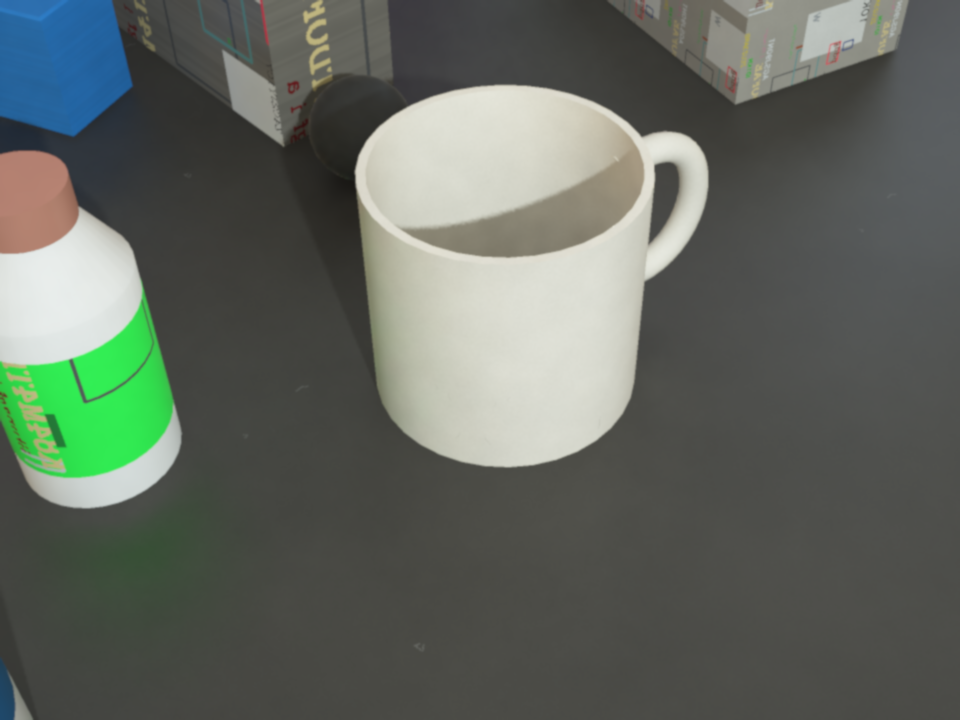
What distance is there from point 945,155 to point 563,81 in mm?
170

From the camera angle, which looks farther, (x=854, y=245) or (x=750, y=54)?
(x=750, y=54)

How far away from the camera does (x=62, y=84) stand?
535 millimetres

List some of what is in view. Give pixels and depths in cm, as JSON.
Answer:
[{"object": "mug", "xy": [515, 320], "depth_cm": 36.9}]

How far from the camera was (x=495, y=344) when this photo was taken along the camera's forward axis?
37.6cm

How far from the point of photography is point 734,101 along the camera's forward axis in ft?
1.841

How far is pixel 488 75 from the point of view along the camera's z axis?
22.94 inches

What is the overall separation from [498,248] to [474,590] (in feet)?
0.454

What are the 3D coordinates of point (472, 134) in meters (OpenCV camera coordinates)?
(-0.003, -0.076, 0.427)

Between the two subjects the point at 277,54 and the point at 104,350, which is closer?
the point at 104,350

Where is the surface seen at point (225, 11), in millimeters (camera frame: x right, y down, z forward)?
(-106, -144, 523)

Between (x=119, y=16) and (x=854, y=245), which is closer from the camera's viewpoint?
(x=854, y=245)

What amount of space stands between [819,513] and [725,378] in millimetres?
64

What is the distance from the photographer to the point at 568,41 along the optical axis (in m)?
0.603

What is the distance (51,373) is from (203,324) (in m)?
0.107

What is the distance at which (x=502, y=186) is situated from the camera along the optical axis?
44.4 centimetres

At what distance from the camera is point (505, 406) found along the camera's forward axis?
1.295 feet

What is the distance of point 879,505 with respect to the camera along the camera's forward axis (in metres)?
0.402
